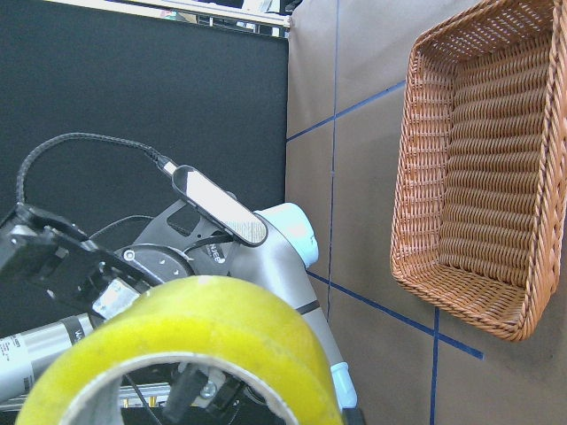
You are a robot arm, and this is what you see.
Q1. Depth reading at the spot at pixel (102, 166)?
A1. 121.5 centimetres.

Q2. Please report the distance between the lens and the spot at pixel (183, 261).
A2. Somewhere near 34.9 centimetres.

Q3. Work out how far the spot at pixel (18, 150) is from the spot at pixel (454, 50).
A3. It's about 115.8 centimetres.

